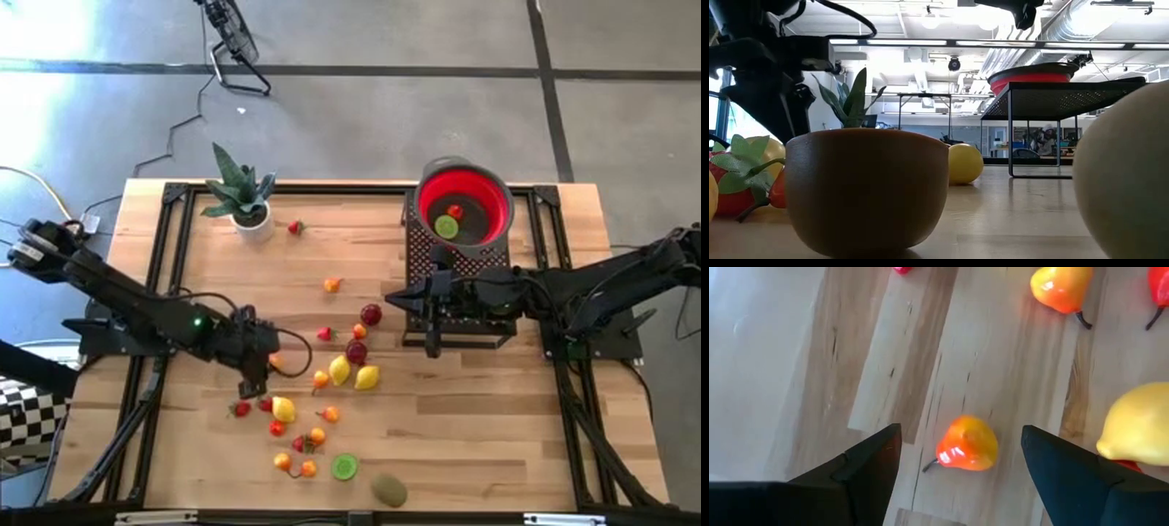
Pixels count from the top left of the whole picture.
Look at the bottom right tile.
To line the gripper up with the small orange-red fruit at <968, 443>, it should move 0.004m to the right and 0.008m down.
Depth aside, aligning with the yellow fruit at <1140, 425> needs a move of 0.091m to the right and 0.003m up.
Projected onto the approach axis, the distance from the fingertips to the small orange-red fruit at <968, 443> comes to 0.010m.
